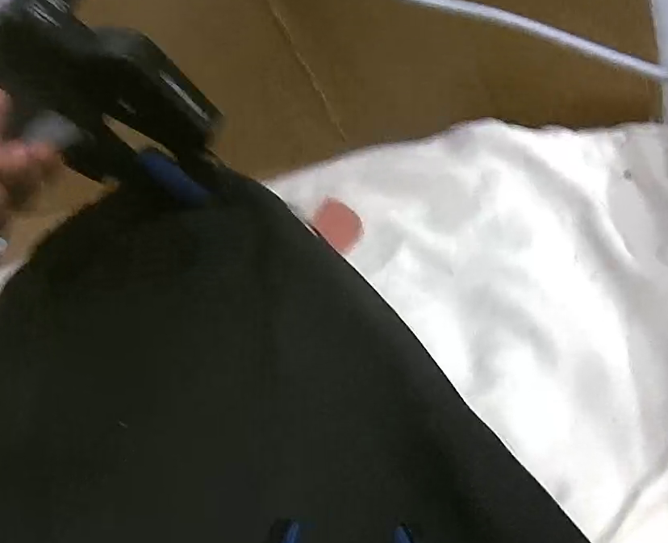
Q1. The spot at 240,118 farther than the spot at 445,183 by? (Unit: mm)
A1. 158

